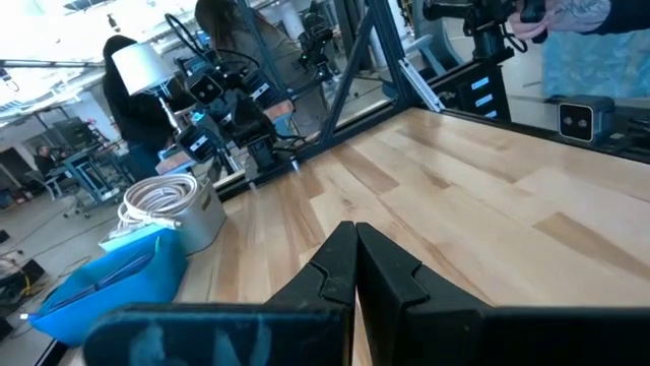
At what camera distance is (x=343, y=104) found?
76.7cm

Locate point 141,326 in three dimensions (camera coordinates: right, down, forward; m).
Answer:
(-0.020, 0.015, 0.034)

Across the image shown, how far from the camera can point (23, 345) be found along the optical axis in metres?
2.596

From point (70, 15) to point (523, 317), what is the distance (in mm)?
5019

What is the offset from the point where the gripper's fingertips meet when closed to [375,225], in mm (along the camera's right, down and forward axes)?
(53, 32, 321)

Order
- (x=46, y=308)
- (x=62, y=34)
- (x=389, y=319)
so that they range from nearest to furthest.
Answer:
(x=389, y=319)
(x=46, y=308)
(x=62, y=34)

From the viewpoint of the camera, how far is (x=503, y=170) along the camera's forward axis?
41.6 centimetres

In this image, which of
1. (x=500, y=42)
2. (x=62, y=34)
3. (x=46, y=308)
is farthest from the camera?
(x=62, y=34)

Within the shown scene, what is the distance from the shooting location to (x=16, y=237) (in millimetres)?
3821

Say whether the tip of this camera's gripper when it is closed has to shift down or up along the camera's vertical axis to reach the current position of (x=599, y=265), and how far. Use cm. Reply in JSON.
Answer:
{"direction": "down", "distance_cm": 4.4}

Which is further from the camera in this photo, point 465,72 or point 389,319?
point 465,72

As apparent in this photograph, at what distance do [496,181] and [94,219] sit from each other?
5.064 metres

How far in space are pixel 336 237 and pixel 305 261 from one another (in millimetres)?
343

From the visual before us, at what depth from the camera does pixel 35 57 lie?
366.5 centimetres

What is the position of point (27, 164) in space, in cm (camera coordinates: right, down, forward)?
(-363.6, -26.5, 394.8)

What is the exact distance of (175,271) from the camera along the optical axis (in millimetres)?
506

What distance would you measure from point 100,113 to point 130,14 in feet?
4.072

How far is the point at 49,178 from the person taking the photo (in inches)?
159.98

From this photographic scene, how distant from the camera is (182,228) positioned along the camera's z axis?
0.559m

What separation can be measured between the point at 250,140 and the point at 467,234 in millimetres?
515

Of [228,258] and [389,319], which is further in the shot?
[228,258]

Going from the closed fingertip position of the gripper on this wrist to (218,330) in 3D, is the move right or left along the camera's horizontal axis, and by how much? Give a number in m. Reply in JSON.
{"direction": "left", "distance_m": 0.022}

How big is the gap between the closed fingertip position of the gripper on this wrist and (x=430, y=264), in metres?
0.250

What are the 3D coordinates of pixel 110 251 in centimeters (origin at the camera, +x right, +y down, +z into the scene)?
(-37.3, 11.3, 55.9)

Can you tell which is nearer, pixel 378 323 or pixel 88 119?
pixel 378 323

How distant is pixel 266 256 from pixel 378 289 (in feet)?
1.380

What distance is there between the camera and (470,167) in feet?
1.485
